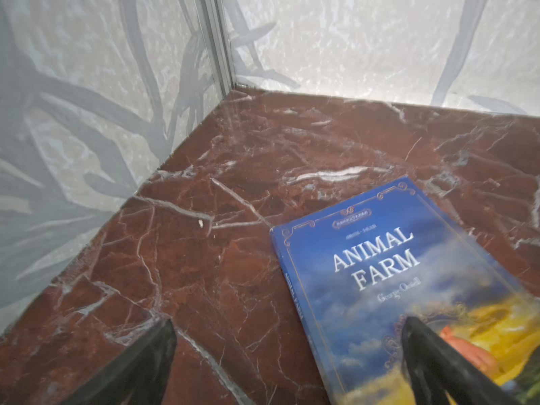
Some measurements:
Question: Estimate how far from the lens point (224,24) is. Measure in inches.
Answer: 15.9 inches

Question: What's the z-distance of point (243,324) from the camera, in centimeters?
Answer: 17.5 centimeters

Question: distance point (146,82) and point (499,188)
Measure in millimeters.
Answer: 453 millimeters

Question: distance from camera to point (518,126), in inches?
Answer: 11.5 inches

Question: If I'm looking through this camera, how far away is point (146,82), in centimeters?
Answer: 32.3 centimeters

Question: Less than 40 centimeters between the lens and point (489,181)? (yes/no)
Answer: Yes

